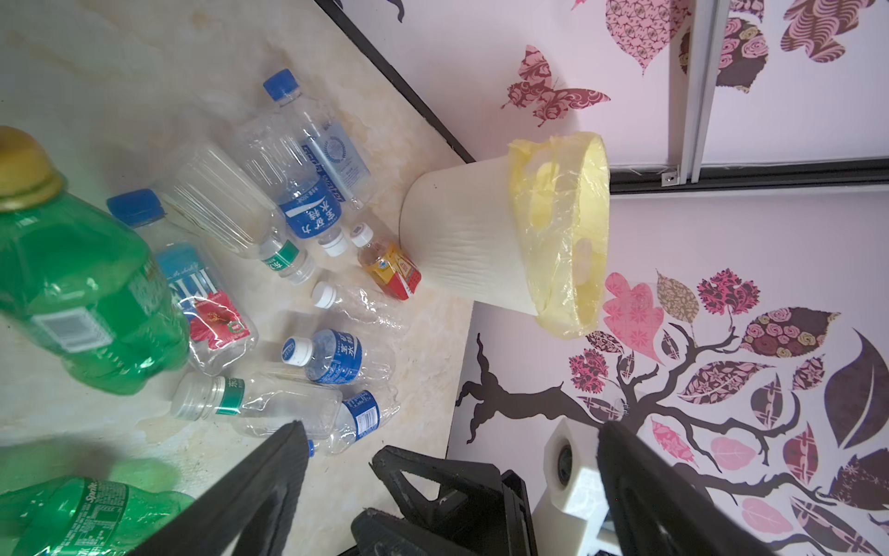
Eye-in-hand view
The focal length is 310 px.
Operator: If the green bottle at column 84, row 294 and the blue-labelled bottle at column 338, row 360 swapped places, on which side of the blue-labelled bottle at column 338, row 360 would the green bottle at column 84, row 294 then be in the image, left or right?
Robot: Right
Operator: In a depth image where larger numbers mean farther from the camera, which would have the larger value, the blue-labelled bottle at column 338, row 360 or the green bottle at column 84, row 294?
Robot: The blue-labelled bottle
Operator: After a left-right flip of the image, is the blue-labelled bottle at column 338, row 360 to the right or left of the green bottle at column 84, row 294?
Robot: Left
